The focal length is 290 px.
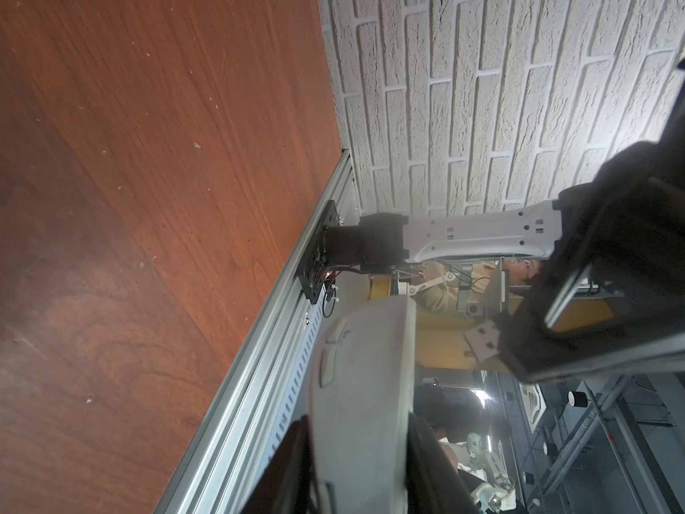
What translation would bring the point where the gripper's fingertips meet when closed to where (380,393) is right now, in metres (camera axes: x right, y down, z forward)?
(0.004, -0.021, -0.023)

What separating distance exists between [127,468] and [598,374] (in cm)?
24.7

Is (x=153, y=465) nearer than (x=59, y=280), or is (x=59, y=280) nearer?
(x=59, y=280)

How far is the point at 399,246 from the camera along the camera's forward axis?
0.43m

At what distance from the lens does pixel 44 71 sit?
14.8cm

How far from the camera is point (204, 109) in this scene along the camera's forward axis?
24.9 centimetres

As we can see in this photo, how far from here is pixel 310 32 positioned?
47.7 cm

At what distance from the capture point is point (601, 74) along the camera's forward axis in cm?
50.9

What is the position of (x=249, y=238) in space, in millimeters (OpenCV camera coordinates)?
(-94, -17, 303)

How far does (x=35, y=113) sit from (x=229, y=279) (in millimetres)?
157

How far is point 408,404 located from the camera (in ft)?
0.24

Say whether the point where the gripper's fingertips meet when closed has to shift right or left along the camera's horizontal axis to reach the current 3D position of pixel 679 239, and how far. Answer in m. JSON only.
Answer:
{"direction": "right", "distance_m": 0.109}

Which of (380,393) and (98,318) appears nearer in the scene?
(380,393)

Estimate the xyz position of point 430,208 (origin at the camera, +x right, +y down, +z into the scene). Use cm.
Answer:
(23.5, -11.8, 75.4)

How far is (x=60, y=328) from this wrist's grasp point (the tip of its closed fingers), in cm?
15.5

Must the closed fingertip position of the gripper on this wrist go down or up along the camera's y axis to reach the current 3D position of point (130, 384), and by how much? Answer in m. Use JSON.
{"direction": "down", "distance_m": 0.019}

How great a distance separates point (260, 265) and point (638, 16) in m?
0.70

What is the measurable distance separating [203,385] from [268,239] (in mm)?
155

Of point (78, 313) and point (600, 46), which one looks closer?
point (78, 313)

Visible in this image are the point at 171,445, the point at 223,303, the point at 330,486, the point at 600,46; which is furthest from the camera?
the point at 600,46

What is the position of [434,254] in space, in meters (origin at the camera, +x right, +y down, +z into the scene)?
(0.136, -0.003, 0.414)

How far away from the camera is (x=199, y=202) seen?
239 millimetres

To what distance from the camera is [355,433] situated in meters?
0.07

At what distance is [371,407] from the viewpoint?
0.07 metres

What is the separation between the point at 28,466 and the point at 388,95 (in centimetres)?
67.0

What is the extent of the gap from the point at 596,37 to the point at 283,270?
644 mm

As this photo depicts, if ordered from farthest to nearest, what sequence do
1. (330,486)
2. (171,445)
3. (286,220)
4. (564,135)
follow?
(564,135), (286,220), (171,445), (330,486)
